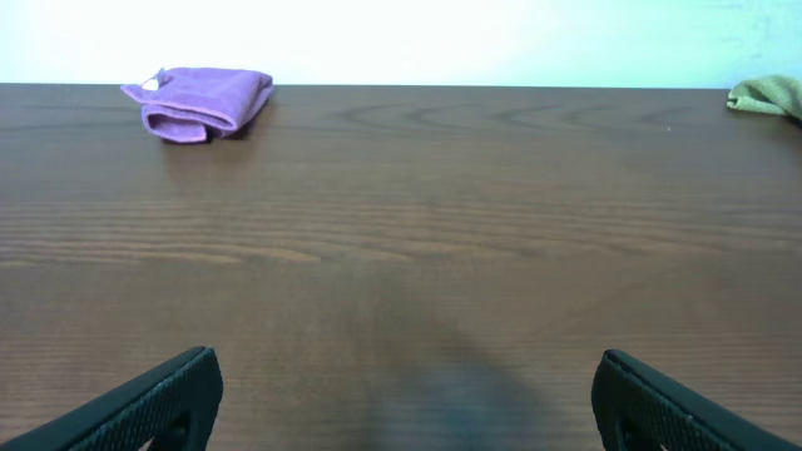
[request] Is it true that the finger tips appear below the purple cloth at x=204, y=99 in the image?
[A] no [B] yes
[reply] B
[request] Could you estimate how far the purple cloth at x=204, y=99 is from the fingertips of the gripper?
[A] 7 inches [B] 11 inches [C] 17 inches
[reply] C
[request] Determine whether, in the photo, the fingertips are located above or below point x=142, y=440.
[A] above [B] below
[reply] A
